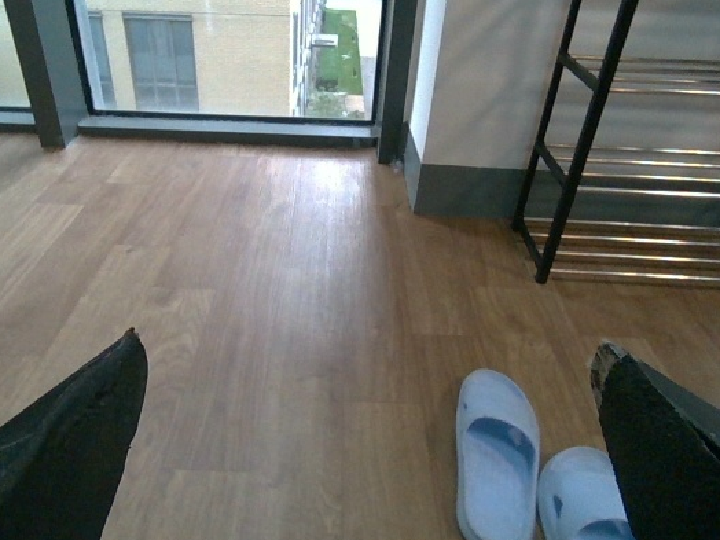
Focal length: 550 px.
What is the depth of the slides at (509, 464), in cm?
60.4
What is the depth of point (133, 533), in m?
0.569
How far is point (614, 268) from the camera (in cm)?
94.1
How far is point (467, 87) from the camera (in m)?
0.967
